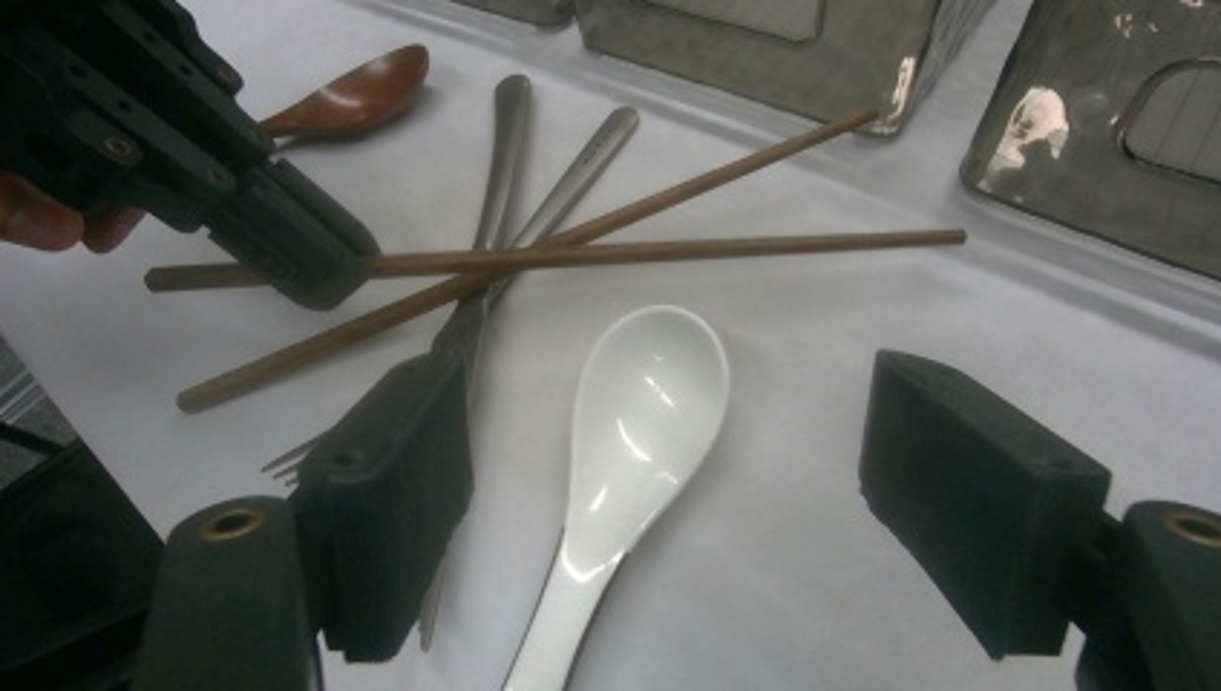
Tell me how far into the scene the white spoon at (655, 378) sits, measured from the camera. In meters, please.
0.178 m
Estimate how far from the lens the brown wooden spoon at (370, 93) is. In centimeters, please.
27.4 cm
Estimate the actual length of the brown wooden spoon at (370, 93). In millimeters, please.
71 mm
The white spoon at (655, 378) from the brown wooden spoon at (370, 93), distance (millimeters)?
194 mm
